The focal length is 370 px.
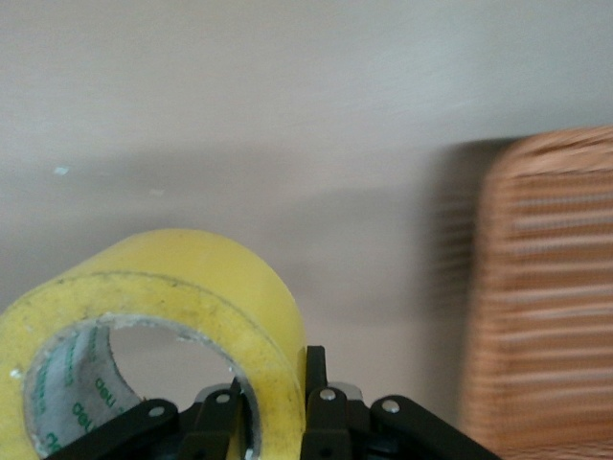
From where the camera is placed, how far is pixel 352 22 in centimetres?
24.7

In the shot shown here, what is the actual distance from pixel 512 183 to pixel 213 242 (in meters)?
0.238

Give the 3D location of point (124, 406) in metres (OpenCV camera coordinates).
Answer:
(-0.080, 0.076, 0.159)

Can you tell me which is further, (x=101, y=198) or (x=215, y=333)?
(x=101, y=198)

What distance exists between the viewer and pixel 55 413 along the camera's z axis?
0.126 metres

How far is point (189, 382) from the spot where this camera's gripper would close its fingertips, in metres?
0.187

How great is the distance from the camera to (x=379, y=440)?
0.105 meters

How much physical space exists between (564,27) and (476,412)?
28.2 centimetres

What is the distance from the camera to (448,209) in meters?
0.286

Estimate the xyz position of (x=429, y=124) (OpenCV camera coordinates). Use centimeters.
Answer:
(8.8, -7.8, 26.8)

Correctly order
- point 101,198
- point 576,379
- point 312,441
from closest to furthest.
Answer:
point 312,441 → point 101,198 → point 576,379

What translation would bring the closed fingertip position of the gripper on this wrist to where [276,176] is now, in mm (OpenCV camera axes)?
(-13, -100, 108)

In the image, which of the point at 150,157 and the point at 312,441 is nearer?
the point at 312,441

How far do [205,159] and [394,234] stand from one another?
0.500ft

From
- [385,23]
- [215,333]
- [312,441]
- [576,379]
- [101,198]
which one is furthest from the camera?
[576,379]

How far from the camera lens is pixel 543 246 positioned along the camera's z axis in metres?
0.297

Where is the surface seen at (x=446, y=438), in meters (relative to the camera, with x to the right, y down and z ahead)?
(0.035, 0.053, 0.094)

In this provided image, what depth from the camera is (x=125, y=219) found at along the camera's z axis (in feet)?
0.906

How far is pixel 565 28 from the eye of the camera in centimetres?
25.7

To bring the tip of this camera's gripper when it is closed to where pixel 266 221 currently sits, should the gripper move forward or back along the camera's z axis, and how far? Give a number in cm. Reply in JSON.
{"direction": "forward", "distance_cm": 11.8}

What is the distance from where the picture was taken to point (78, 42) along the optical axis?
0.785ft

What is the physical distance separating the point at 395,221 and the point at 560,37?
0.172 m

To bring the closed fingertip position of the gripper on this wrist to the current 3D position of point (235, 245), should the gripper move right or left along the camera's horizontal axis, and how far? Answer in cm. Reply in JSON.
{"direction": "left", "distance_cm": 1.8}

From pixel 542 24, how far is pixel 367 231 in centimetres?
18.8

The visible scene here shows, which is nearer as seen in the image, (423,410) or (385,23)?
(423,410)

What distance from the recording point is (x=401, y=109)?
0.867 feet

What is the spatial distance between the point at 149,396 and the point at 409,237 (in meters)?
0.255
